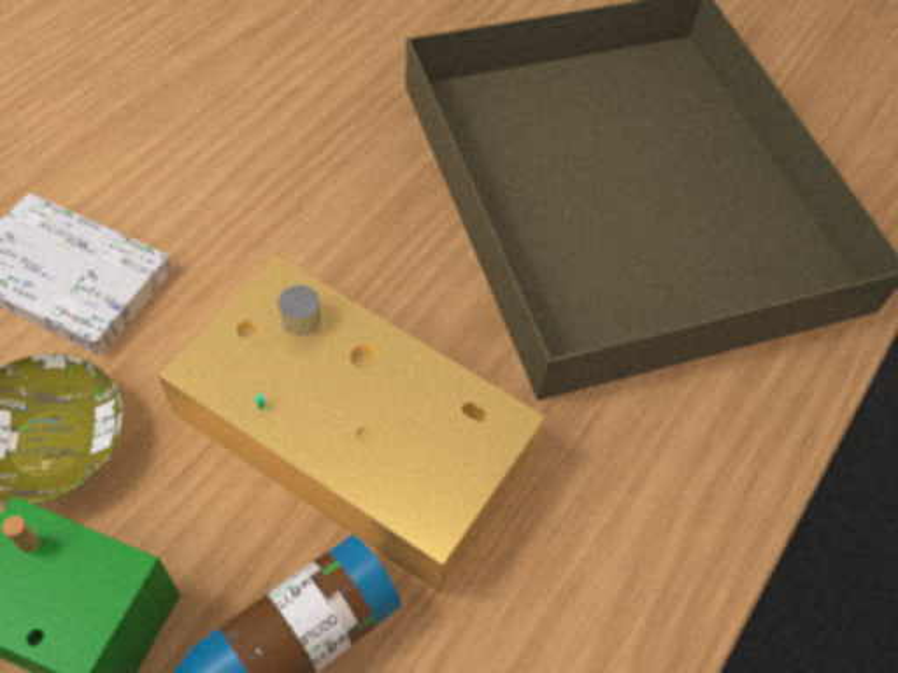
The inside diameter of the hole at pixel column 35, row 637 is 7 mm.
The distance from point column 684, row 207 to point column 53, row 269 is 405 mm.
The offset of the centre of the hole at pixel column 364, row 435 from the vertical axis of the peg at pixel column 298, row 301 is 79 mm.
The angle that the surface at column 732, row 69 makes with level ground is 90°.
